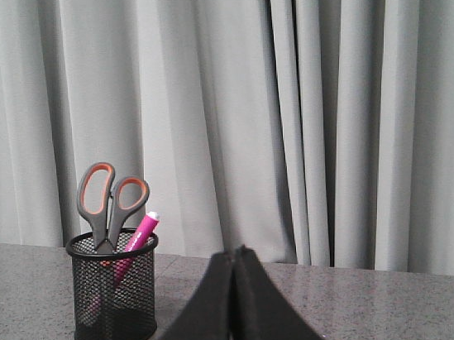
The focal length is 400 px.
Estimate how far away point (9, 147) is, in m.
0.680
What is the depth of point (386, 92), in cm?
57.0
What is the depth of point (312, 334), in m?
0.072
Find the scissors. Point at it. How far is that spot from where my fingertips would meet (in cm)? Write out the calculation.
Where the fingertips would meet: at (237, 280), depth ≈ 11.7 cm
Scissors: at (105, 237), depth ≈ 44.6 cm
Forward = object depth - fingertip depth = 44.6 - 11.7 = 32.9 cm
Right of the fingertips ≈ -14.3 cm
Down from the fingertips ≈ 4.2 cm
Total distance = sqrt(forward^2 + right^2 + down^2) = sqrt(32.9^2 + (-14.3)^2 + 4.2^2) = 36.1 cm
